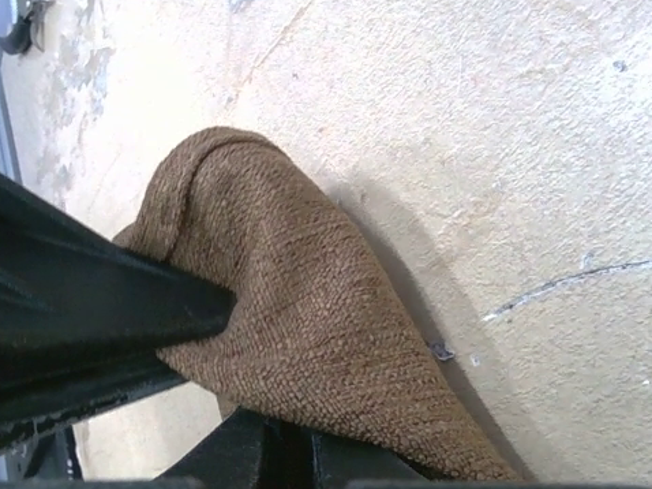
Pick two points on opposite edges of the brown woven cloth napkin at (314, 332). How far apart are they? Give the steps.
True size ≈ 3.9 cm
Opposite edges: (218, 394), (389, 284)
Apparent size = √((389 - 218)² + (394 - 284)²) = 203 px
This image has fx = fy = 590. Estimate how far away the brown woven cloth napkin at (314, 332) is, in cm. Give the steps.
Depth = focal length · true size / apparent size = 590 · 3.9 / 203 = 11.3 cm
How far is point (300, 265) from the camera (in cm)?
11.7
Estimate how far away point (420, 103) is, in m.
0.130
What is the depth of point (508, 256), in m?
0.113
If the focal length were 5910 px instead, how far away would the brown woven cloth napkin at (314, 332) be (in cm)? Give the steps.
Depth = focal length · true size / apparent size = 5910 · 3.9 / 203 = 113.5 cm
